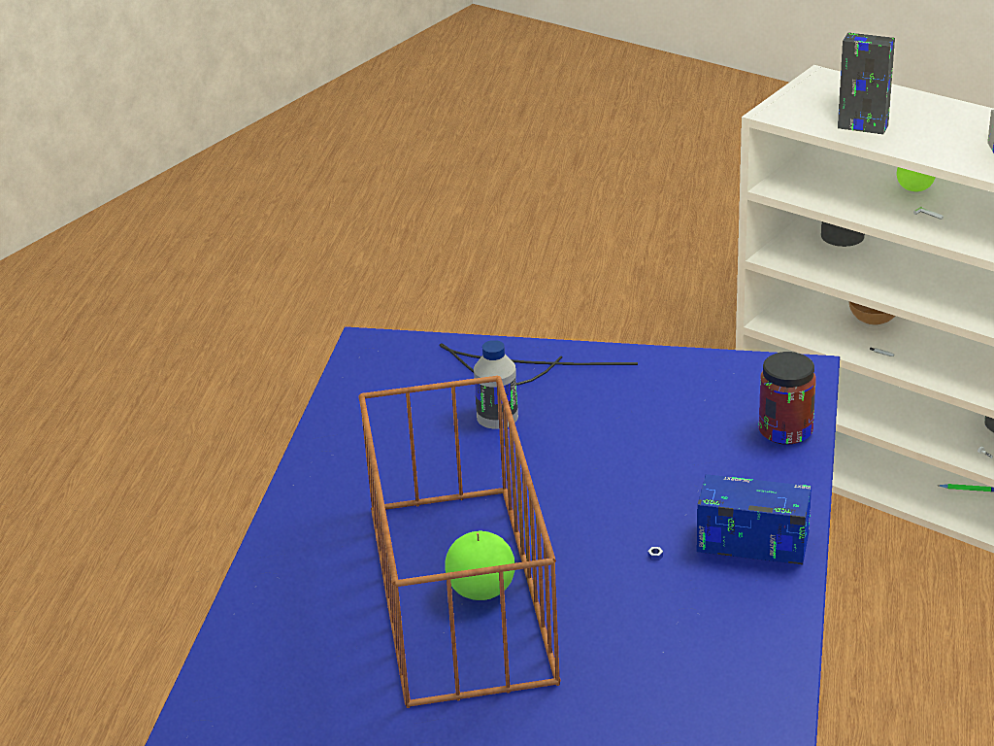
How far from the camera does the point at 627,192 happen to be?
16.570 ft

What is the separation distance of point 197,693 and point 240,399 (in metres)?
2.23

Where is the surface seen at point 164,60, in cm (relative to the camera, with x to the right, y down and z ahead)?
(-93.3, -87.6, 516.6)

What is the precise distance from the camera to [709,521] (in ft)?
7.33

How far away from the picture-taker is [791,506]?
2214 mm

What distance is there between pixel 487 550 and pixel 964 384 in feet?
5.65

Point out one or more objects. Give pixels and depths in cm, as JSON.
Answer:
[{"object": "bottle", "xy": [488, 390], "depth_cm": 247.5}]

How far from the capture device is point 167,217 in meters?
5.06

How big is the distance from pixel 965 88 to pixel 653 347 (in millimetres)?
2905

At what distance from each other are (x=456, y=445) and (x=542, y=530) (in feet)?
1.09

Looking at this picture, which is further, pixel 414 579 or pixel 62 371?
pixel 62 371

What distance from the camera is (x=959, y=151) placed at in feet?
11.18

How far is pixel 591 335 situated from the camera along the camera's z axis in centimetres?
445.1

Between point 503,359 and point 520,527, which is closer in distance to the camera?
point 520,527

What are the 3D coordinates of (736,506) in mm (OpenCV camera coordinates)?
(289, 161, 2219)

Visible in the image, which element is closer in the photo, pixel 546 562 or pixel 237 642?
pixel 546 562

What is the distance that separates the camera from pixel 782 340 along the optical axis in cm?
377.6

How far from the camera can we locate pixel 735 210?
16.200 ft
